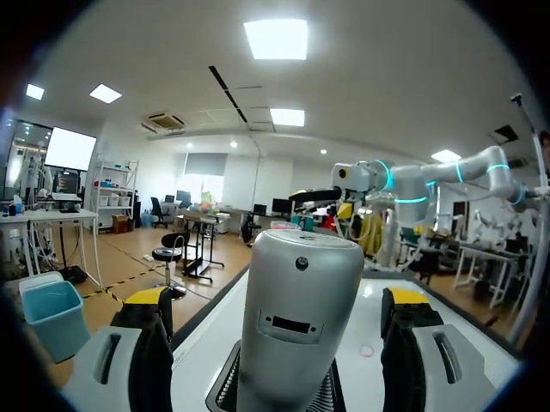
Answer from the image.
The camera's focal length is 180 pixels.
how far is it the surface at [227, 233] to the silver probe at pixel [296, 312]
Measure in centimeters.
Roughly 542.7 centimeters.

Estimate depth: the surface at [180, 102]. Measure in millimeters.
Estimated at 2434 millimeters.

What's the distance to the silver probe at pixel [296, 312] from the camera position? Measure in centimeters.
Its depth is about 5.4 centimeters.

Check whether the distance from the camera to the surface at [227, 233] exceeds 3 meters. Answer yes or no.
yes

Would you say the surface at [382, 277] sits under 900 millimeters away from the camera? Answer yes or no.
yes

